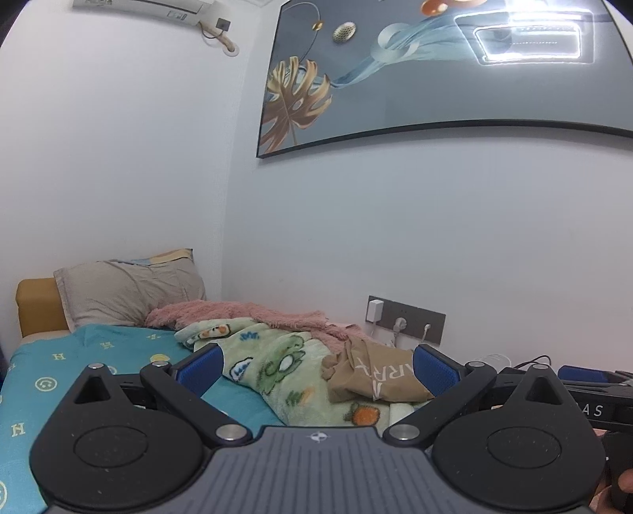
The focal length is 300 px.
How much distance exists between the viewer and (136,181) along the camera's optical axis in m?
1.165

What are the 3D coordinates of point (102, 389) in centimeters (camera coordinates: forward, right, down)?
(7.2, -7.1, 3.7)

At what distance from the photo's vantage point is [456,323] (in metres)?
0.723

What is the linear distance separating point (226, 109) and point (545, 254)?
5.388 feet

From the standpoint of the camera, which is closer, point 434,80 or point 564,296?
point 564,296

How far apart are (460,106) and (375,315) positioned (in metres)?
0.658

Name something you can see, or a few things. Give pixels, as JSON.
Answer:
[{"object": "teal sheet", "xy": [79, 364]}]

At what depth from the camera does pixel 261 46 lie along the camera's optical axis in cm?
131.9

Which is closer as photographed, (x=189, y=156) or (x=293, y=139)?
(x=293, y=139)

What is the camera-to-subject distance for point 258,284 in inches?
52.14

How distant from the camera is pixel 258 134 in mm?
1306

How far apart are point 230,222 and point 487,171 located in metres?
1.235

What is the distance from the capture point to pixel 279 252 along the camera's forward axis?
121.9 cm

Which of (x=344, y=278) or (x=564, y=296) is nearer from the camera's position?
(x=564, y=296)

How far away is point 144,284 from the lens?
1.101 meters

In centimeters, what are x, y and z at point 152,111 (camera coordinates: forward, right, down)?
(113.5, -83.9, -82.7)

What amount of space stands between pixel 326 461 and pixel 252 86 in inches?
68.87

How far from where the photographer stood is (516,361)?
0.597m
